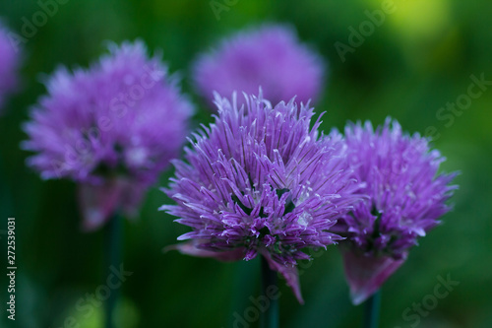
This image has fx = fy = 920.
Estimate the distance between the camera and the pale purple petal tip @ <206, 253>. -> 16.4 cm
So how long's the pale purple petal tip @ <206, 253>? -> 1.4 cm
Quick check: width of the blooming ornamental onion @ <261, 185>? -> 3.7 cm
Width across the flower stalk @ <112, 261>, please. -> 0.3 cm
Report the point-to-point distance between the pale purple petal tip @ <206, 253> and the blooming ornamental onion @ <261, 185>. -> 1.9 cm
